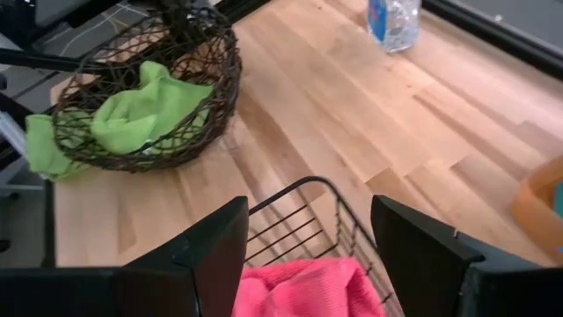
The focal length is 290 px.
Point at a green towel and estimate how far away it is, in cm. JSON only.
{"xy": [142, 113], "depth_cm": 43.1}
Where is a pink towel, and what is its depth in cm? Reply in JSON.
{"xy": [303, 287], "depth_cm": 25.2}
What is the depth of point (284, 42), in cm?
54.6
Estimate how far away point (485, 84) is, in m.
0.385
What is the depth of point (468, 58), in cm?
41.2
